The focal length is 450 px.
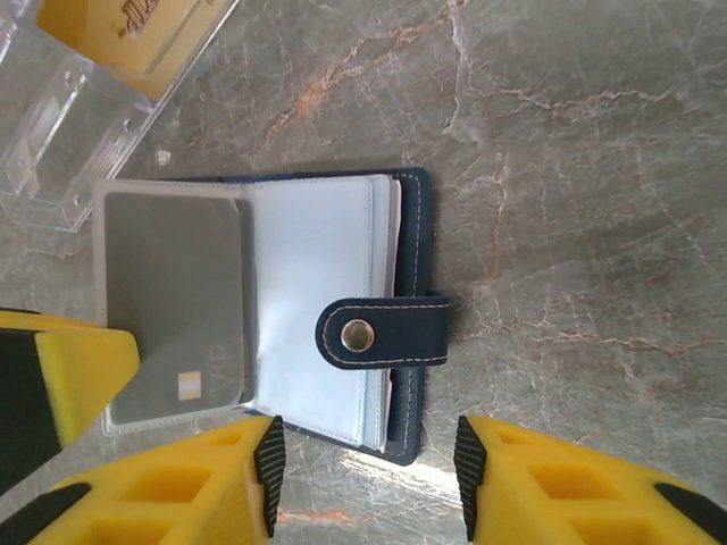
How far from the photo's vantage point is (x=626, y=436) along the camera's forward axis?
0.412ft

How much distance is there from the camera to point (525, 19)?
0.451 ft

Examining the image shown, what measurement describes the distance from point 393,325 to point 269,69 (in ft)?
0.413

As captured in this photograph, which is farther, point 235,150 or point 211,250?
point 235,150

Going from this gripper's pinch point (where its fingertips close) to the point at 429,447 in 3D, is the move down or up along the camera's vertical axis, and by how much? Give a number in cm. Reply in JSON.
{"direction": "down", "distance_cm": 2.8}

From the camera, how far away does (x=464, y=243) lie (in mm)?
148

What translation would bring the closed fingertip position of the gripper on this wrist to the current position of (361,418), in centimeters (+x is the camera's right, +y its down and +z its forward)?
(-0.3, 1.8, 6.4)

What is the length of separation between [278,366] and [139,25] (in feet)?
0.529

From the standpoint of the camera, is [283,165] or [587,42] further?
[283,165]

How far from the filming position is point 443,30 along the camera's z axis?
150 mm

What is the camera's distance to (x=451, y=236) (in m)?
0.150

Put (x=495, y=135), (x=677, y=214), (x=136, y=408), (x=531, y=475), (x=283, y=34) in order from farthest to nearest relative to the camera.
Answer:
(x=283, y=34), (x=136, y=408), (x=495, y=135), (x=677, y=214), (x=531, y=475)

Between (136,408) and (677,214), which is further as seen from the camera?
(136,408)

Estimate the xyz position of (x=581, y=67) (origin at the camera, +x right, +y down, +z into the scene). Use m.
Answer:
(0.063, -0.059, 0.130)

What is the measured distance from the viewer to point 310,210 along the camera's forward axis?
16.3 cm

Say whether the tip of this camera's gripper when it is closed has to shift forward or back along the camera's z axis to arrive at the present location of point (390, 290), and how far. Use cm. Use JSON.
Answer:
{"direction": "forward", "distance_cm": 5.8}

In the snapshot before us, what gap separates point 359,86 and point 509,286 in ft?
0.303

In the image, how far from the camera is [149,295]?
0.162 metres

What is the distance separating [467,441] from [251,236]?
0.406 ft

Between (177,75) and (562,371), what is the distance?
0.213 meters

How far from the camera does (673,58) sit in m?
0.119

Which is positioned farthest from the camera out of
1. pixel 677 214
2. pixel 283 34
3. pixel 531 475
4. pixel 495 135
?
pixel 283 34

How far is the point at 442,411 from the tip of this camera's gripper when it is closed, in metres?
0.066

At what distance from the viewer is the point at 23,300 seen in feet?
0.983

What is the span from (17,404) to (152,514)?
9.4 centimetres

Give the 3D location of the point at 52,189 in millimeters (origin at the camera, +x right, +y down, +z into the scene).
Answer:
(-188, -47, 262)

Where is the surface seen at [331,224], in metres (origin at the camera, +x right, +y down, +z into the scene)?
(-0.013, -0.016, 0.158)
